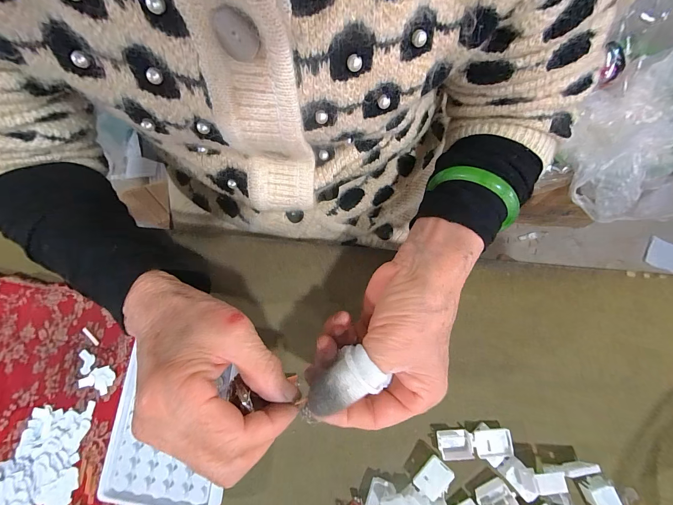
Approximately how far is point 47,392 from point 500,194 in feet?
1.40

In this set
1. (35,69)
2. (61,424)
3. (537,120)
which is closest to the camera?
(35,69)

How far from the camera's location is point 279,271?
291mm

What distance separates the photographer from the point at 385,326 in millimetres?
175

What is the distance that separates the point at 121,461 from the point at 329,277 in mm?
226

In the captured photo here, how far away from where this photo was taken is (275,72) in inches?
5.80

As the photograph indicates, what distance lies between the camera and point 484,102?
9.61 inches

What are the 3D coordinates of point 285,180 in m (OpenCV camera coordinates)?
(-0.040, -0.056, 0.235)

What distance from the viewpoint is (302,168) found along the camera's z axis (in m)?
0.23

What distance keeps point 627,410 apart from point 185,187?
18.73 inches

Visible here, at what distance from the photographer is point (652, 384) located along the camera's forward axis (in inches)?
9.73

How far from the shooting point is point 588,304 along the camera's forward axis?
26.4 centimetres

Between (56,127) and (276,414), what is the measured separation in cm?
26.4

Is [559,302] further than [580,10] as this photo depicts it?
Yes

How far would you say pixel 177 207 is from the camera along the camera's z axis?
405mm

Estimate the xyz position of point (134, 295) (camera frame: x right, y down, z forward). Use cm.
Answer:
(-12.5, 2.7, 18.7)

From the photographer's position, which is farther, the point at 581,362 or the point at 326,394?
the point at 581,362

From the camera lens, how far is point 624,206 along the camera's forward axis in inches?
25.32

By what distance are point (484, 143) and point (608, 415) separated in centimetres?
24.4

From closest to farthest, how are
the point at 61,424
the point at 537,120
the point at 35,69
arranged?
1. the point at 35,69
2. the point at 537,120
3. the point at 61,424

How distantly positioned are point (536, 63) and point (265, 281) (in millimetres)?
270

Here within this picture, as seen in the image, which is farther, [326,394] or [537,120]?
[537,120]

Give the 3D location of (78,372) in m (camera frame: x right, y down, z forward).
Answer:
(-0.234, 0.109, 0.273)
